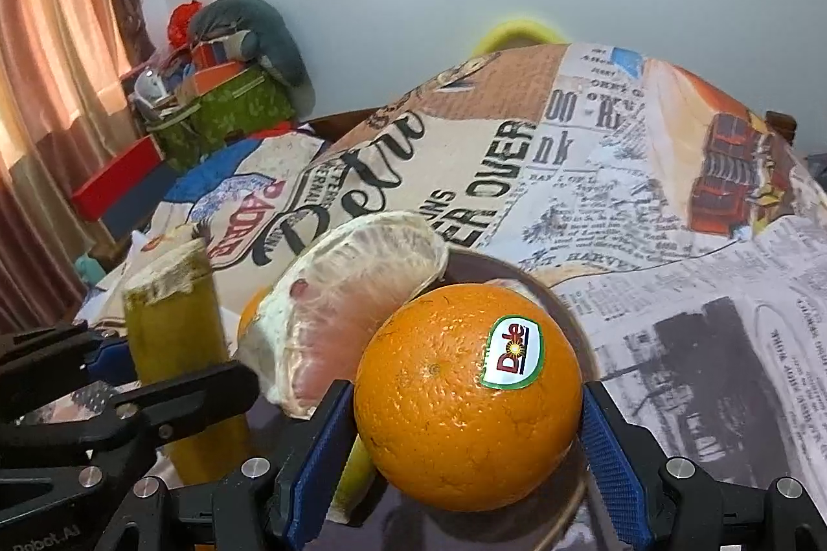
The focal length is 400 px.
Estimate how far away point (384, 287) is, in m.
0.17
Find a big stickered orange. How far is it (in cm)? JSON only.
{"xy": [467, 391], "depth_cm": 8.8}
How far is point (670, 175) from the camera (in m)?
0.31
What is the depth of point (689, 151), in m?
0.33
